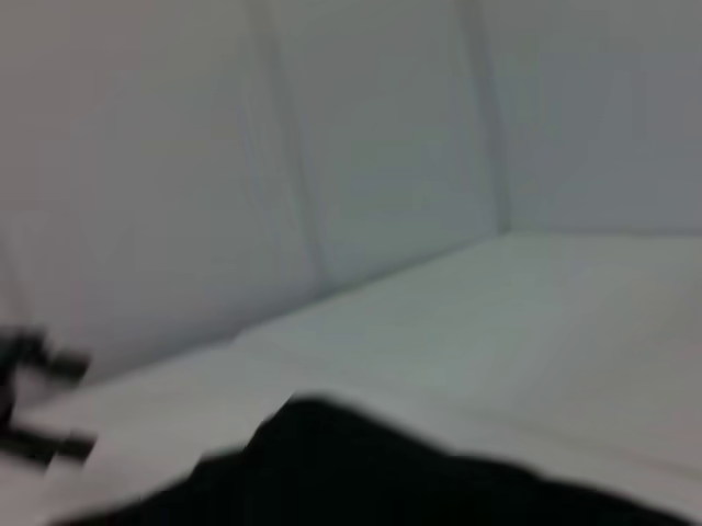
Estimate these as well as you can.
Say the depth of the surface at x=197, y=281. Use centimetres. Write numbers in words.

eighty-eight centimetres

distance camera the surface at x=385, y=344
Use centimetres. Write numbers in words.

seventy-five centimetres

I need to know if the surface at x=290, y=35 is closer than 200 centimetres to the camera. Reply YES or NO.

YES

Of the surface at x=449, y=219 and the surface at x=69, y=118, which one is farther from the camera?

the surface at x=449, y=219

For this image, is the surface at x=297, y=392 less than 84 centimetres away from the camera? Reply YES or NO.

YES

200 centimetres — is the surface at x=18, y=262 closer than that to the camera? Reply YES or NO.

YES

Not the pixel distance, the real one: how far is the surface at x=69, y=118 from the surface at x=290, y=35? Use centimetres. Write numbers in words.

thirty-two centimetres

